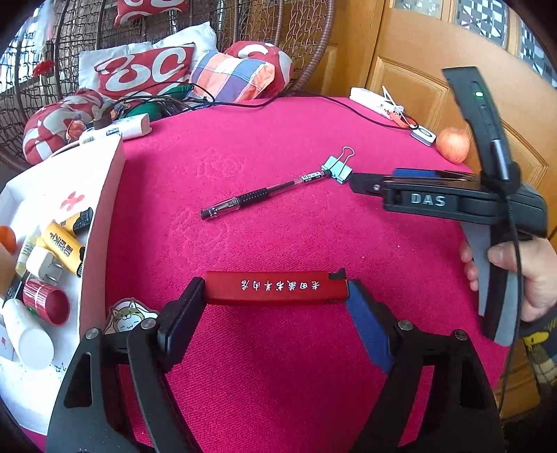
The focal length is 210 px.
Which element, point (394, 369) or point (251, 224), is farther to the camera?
point (251, 224)

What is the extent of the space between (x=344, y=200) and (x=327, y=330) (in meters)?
0.134

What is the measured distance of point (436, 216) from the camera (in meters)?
0.105

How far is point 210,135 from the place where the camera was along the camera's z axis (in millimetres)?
278

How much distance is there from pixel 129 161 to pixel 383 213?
0.317 m

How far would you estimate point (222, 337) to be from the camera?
11.8 centimetres

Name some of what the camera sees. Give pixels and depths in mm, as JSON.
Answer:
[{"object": "red lighter", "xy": [275, 288], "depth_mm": 110}, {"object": "white box", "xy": [104, 195], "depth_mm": 141}, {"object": "pink tablecloth", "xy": [279, 227], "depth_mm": 180}]

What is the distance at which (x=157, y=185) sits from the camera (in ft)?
0.656

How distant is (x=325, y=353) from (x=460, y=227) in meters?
0.255

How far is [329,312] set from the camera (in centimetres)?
13.5

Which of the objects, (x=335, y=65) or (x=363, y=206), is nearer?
(x=363, y=206)

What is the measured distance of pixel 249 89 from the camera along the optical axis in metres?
0.389

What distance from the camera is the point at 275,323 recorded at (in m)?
0.128

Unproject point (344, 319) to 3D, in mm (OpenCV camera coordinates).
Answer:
(47, 63, 132)

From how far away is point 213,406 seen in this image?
0.288 ft

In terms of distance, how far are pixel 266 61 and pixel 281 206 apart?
1.260 feet

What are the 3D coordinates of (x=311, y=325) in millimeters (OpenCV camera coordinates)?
(23, 64, 129)

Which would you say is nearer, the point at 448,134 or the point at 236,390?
the point at 236,390
